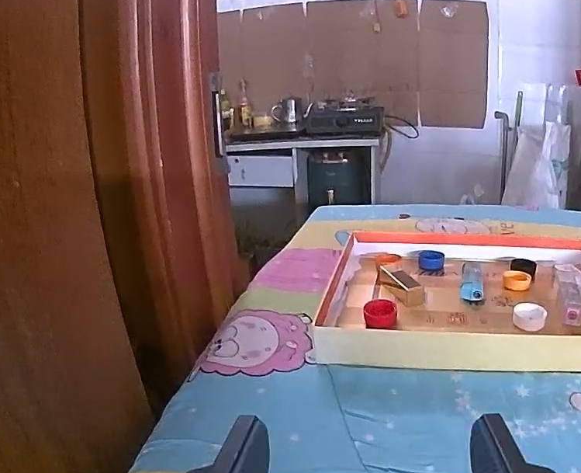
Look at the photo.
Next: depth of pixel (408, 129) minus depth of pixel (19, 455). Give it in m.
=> Approx. 2.05 m.
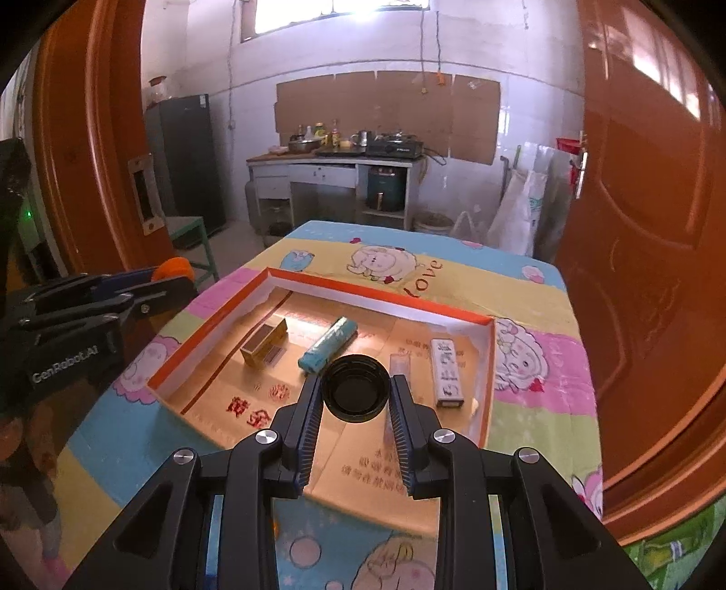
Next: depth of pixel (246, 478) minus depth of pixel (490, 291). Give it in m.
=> Approx. -0.32 m.
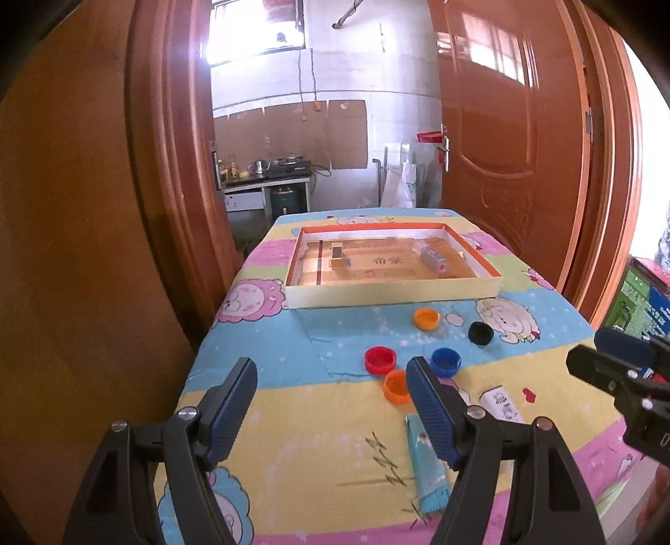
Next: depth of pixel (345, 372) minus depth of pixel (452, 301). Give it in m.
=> Approx. -0.08 m.
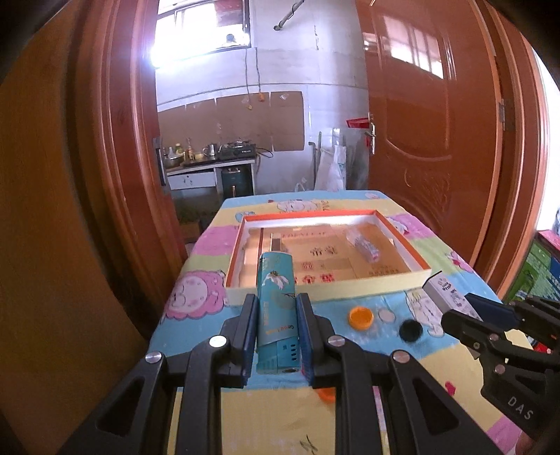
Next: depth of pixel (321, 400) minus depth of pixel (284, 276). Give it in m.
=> Approx. 0.03 m.
